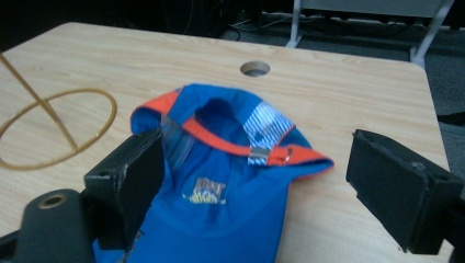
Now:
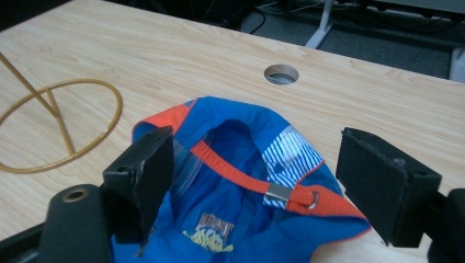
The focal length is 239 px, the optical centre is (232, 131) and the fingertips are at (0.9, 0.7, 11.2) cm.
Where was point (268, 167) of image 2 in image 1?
[249, 136]
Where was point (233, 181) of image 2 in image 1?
[220, 149]
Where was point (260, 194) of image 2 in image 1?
[245, 156]
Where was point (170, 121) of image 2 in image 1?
[163, 103]
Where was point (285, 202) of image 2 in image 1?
[266, 159]
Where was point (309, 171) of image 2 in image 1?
[284, 135]
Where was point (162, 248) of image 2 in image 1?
[166, 207]
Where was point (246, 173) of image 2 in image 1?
[231, 142]
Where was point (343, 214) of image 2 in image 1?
[312, 159]
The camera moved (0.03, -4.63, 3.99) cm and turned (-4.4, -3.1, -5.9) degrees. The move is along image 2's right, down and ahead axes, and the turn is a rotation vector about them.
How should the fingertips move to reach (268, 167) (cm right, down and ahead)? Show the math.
Match in image 1: (249, 136)
Lens distortion: small
Without the rotation = (249, 136) rotated by (4.4, 3.1, 5.9) degrees = (262, 120)
Disparity in y = 120 - 167 = -47 px
Pixels from centre = 120 - 131 = -11 px
Depth = (focal length * move down - pixels from centre * move ahead) / disparity = (239 * (-4.63) - (-11) * 3.99) / (-47) = (-1106.57 - (-43.89)) / (-47) = -1062.68 / (-47) = 22.6 cm
Right of the camera = (x - centre x) * depth / focal length = (268 - 232) * 22.6 / 239 = 3.4 cm
Down from the camera = (y - centre y) * depth / focal length = (167 - 131) * 22.6 / 239 = 3.4 cm
From the fingertips = (right, down, depth) - fingertips = (3.4, 3.4, 22.6) - (0.9, 0.7, 11.2) = (2.5, 2.7, 11.4) cm
Is that point where the fingertips would close? no
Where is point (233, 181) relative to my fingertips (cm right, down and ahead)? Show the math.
Match in image 1: (220, 149)
Lens distortion: small
Without the rotation = (220, 149) rotated by (4.4, 3.1, 5.9) degrees = (232, 130)
Disparity in y = 130 - 181 = -51 px
Pixels from centre = 130 - 131 = -1 px
Depth = (focal length * move down - pixels from centre * move ahead) / disparity = (239 * (-4.63) - (-1) * 3.99) / (-51) = (-1106.57 - (-3.99)) / (-51) = -1102.58 / (-51) = 21.6 cm
Right of the camera = (x - centre x) * depth / focal length = (233 - 232) * 21.6 / 239 = 0.1 cm
Down from the camera = (y - centre y) * depth / focal length = (181 - 131) * 21.6 / 239 = 4.5 cm
From the fingertips = (right, down, depth) - fingertips = (0.1, 4.5, 21.6) - (0.9, 0.7, 11.2) = (-0.8, 3.8, 10.4) cm
Is that point where the fingertips would close? no
